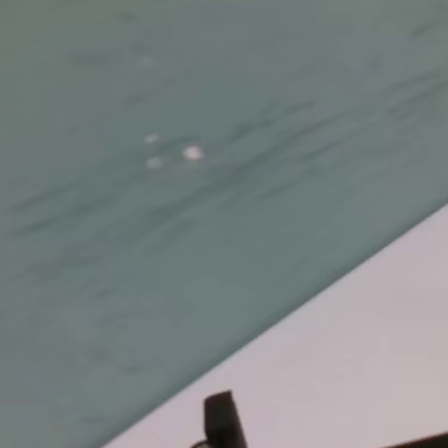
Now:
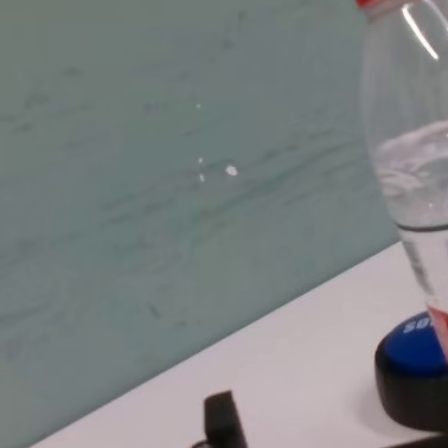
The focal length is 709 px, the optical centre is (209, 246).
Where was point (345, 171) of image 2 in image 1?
[335, 152]
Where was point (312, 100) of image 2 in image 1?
[295, 57]
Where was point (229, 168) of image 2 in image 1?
[189, 150]
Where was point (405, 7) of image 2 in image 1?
out of view
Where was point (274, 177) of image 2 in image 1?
[251, 160]
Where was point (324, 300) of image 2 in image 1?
[326, 325]
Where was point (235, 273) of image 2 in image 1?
[204, 293]
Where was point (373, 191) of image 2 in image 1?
[368, 178]
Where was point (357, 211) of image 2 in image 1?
[349, 204]
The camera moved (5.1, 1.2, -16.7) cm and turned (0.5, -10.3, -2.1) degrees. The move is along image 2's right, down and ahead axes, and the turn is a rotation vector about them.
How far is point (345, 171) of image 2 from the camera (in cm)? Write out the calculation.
Same point in image 1: (335, 152)
Lens distortion: small
With the camera's turn undone = (335, 152) rotated by (-0.5, 10.3, 2.1) degrees = (476, 161)
Shift in x = 476 - 345 = 131 px
Pixels from centre = 476 - 209 = 267 px
Depth = (focal length × move right - pixels from centre × move ahead) / shift = (709 × 5.1 - 267 × (-16.7)) / 131 = (3615.9 - (-4458.9)) / 131 = 8074.8 / 131 = 61.6 cm
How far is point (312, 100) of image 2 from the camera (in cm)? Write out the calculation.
Same point in image 1: (295, 57)
Lens distortion: small
With the camera's turn undone = (295, 57) rotated by (-0.5, 10.3, 2.1) degrees = (435, 62)
Shift in x = 435 - 312 = 123 px
Pixels from centre = 435 - 209 = 226 px
Depth = (focal length × move right - pixels from centre × move ahead) / shift = (709 × 5.1 - 226 × (-16.7)) / 123 = (3615.9 - (-3774.2)) / 123 = 7390.1 / 123 = 60.1 cm
